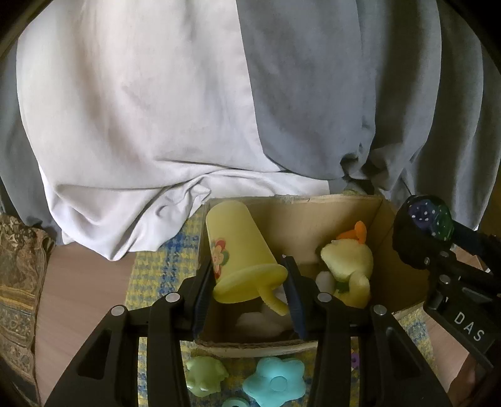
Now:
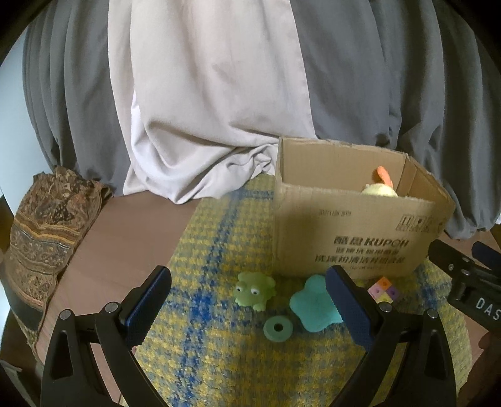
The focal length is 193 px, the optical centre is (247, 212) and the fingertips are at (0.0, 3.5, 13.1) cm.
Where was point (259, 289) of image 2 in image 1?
[208, 386]
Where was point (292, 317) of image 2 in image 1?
[247, 398]
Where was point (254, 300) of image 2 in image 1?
[206, 394]
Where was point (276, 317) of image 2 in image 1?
[232, 400]
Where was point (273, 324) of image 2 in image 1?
[230, 406]
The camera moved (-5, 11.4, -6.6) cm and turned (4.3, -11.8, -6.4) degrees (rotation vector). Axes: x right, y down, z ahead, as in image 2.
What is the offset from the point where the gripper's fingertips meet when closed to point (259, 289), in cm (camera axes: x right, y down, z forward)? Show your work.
Same point in image 1: (208, 386)
Lens distortion: too large to triangulate
Depth by eye: about 20.6 cm
Right of the camera: about 1.3 cm
Down from the camera: about 8.7 cm
From the fingertips = (right, down, depth) - fingertips = (1.3, 8.7, 20.6) - (0.0, 3.5, 13.1) = (1.3, 5.2, 7.5) cm
Between the fingers? no
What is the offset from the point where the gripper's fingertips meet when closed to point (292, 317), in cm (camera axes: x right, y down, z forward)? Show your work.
Same point in image 1: (247, 398)
Lens distortion: too large to triangulate
Depth by eye: about 21.1 cm
Right of the camera: about 5.6 cm
Down from the camera: about 13.1 cm
From the fingertips = (right, down, depth) - fingertips = (5.6, 13.1, 21.1) - (0.0, 3.5, 13.1) = (5.6, 9.6, 8.0) cm
Between the fingers? no
